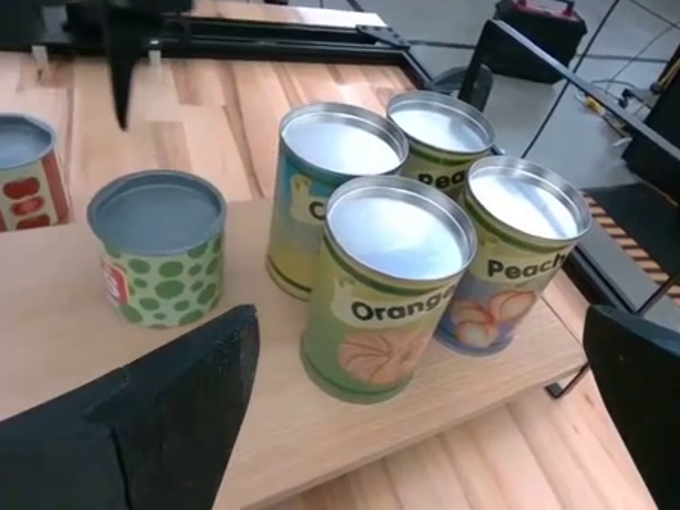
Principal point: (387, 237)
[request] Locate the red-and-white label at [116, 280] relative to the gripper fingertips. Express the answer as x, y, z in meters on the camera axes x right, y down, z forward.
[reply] [-0.144, 0.003, 0.136]
